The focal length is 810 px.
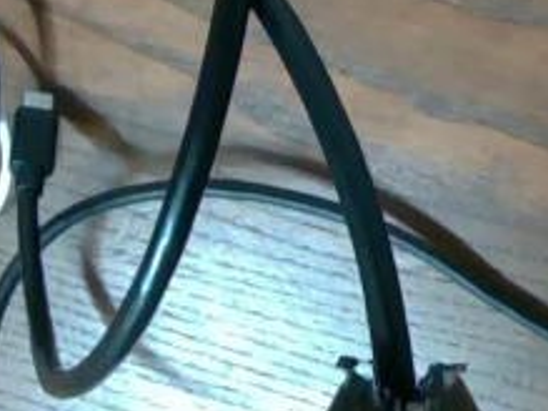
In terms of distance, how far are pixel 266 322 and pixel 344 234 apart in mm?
32

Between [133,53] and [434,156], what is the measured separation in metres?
0.082

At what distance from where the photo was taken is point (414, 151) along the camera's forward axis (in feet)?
0.645

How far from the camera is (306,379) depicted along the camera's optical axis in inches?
8.50

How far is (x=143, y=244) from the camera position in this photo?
8.77 inches

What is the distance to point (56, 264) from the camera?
23.2cm

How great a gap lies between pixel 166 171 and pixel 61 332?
0.056 metres

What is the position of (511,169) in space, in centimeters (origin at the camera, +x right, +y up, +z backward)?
(5.8, 0.9, -19.0)

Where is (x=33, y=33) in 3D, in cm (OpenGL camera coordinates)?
(-6.2, 4.5, -22.1)

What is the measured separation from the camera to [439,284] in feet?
0.659

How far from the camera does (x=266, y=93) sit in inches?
8.08

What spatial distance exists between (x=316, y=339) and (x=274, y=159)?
4.8 centimetres

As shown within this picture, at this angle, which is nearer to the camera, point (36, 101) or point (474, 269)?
point (474, 269)

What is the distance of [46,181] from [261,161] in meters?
0.061

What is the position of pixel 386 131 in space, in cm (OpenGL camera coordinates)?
(2.8, 1.8, -19.8)

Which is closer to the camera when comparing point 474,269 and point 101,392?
point 474,269

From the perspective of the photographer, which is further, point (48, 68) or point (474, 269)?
point (48, 68)

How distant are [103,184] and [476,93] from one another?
101mm

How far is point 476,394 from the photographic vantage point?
203 millimetres

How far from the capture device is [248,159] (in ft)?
0.688

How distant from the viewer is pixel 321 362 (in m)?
0.214
